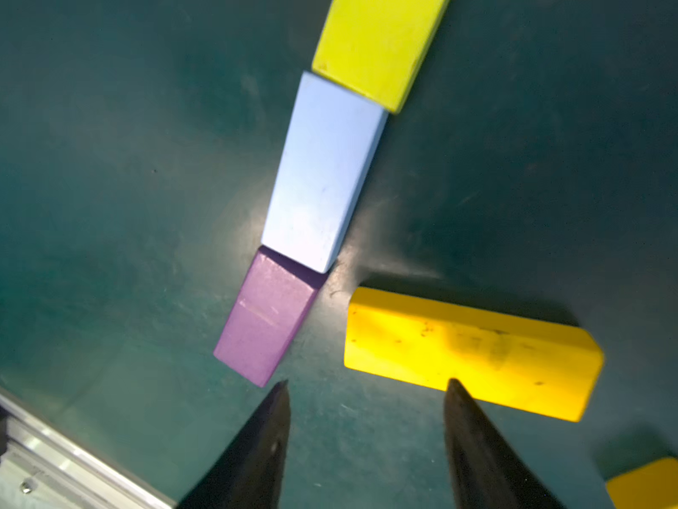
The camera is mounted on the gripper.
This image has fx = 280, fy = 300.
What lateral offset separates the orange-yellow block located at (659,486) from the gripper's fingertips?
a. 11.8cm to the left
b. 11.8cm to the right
b
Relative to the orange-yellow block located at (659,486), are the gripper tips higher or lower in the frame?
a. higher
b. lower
a
